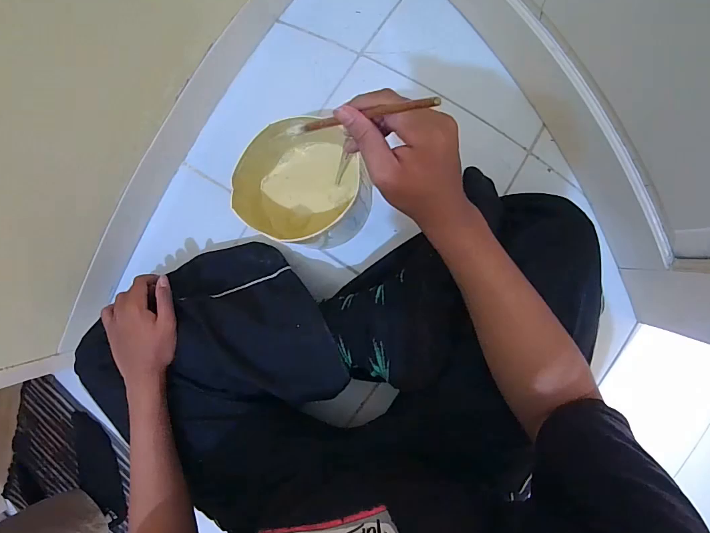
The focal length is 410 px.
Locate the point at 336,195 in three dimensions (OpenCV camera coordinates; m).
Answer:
(-0.024, -0.096, 0.556)

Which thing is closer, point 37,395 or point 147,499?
point 147,499

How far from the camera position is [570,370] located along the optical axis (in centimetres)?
34.4

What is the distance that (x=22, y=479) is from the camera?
68.9cm

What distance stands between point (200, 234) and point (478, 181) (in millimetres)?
434

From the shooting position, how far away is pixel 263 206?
0.563 m

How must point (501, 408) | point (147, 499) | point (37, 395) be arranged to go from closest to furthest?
point (147, 499), point (501, 408), point (37, 395)

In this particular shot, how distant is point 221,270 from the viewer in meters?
0.559

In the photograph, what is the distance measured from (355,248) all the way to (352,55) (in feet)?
1.019

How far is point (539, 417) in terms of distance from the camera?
1.179 feet

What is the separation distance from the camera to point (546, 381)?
1.136 feet

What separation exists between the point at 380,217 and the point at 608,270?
37.4 centimetres

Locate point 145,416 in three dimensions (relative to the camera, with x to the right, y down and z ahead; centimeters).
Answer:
(-24.1, 17.1, 40.8)

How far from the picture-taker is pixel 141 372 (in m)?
0.422

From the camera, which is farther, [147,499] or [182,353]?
[182,353]

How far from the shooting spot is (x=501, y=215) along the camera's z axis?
0.434m

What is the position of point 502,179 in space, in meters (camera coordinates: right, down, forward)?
(0.221, -0.132, 0.578)

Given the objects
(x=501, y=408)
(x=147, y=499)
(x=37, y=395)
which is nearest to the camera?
(x=147, y=499)

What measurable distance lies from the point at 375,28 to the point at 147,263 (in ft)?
1.812

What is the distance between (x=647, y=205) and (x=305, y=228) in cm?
45.7

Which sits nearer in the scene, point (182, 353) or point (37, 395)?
point (182, 353)

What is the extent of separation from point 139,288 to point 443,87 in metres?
0.525

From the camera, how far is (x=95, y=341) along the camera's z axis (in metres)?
0.486
